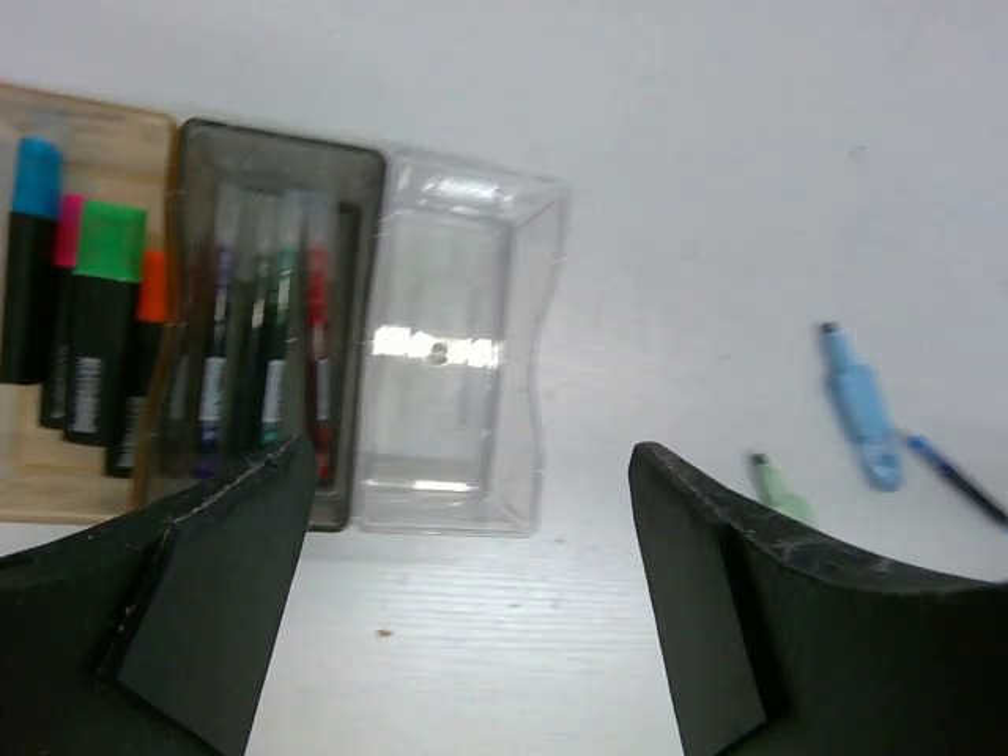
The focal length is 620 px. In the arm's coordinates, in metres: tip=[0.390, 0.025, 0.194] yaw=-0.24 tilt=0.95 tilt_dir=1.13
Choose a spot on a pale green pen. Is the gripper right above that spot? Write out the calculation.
Pale green pen: at (772, 489)
Going straight down, the gripper lands at: (394, 428)
Offset right in the picture ≈ 0.225 m
Offset up in the picture ≈ -0.039 m
Picture right, in the arm's axes = (cos(yaw), sin(yaw)) = (cos(-0.24), sin(-0.24)) = (0.971, -0.238)
Picture up, in the arm's axes = (-sin(yaw), cos(yaw)) = (0.238, 0.971)
Move = offset right · picture right + offset up · picture up = 0.225 · (0.971, -0.238) + (-0.039) · (0.238, 0.971) = (0.209, -0.091) m
Goal = tip + move = (0.390, 0.025) + (0.209, -0.091) = (0.599, -0.066) m
Length of the move = √(0.209² + (-0.091)²) = 0.228 m
Lined up (within 0.02 m)? 0.228 ≥ 0.02, so no
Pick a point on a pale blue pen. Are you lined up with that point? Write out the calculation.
Pale blue pen: at (852, 385)
Going straight down, the gripper lands at: (394, 428)
Offset right in the picture ≈ 0.278 m
Offset up in the picture ≈ 0.024 m
Picture right, in the arm's axes = (cos(yaw), sin(yaw)) = (cos(-0.24), sin(-0.24)) = (0.971, -0.238)
Picture up, in the arm's axes = (-sin(yaw), cos(yaw)) = (0.238, 0.971)
Move = offset right · picture right + offset up · picture up = 0.278 · (0.971, -0.238) + 0.024 · (0.238, 0.971) = (0.276, -0.043) m
Goal = tip + move = (0.390, 0.025) + (0.276, -0.043) = (0.666, -0.018) m
Length of the move = √(0.276² + (-0.043)²) = 0.279 m
Lined up (within 0.02 m)? 0.279 ≥ 0.02, so no
